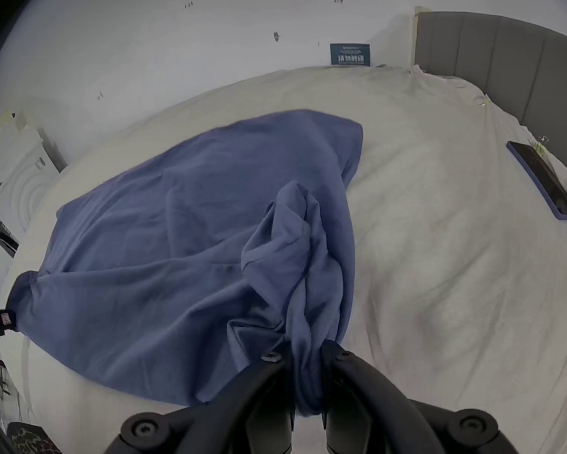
From where this photo was taken, how far away is pixel (319,119)? Roughly is fine. Use a full sentence. -> Looking through the camera, pixel (319,119) is about 9 inches away.
Report the point-to-point distance between pixel (319,119) and pixel (192,307). Roughly is fine. Use a full sentence. -> The vector from pixel (319,119) to pixel (192,307) has a length of 9 inches.
What's the camera's distance to pixel (458,213)? Roughly is fine. Use a full sentence. -> The z-distance from the camera to pixel (458,213) is 6 inches.
What distance separates pixel (430,297) from pixel (458,213)? Roughly is fine. Use a full sentence. -> The real-world distance between pixel (430,297) and pixel (458,213) is approximately 4 inches.
which of pixel (192,307) and pixel (327,123) does the camera see from farther away
Use a full sentence. -> Of pixel (192,307) and pixel (327,123), the more distant from the viewpoint is pixel (327,123).
